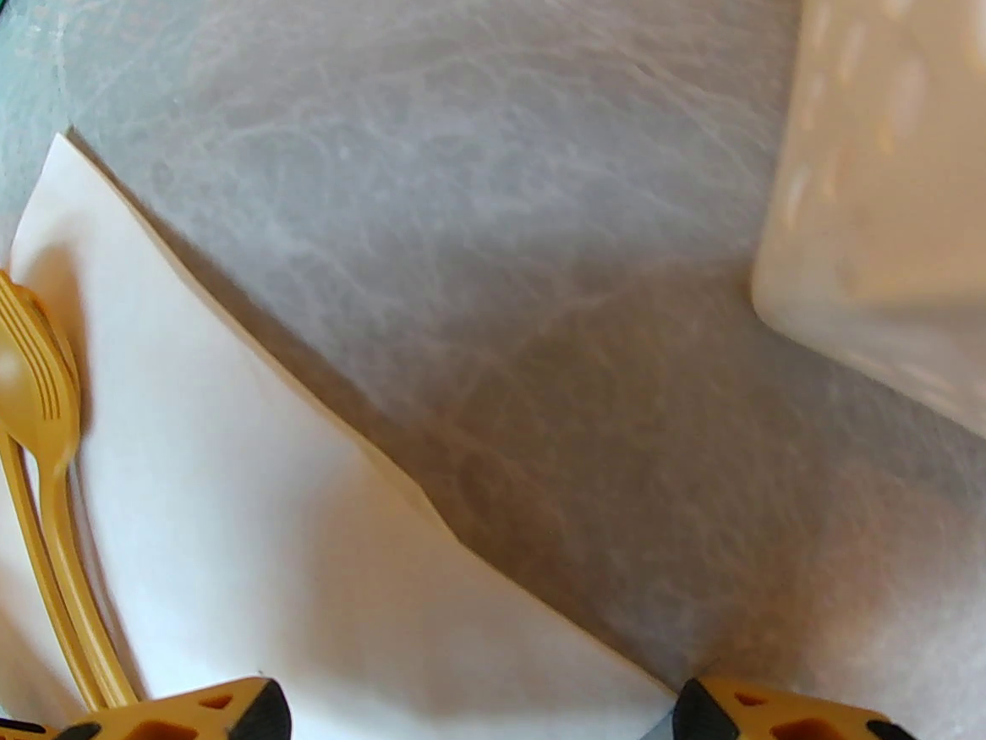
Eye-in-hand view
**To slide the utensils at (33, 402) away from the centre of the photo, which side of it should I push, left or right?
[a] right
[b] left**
[a] right

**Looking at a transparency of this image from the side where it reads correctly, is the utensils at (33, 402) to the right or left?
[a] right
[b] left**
[b] left

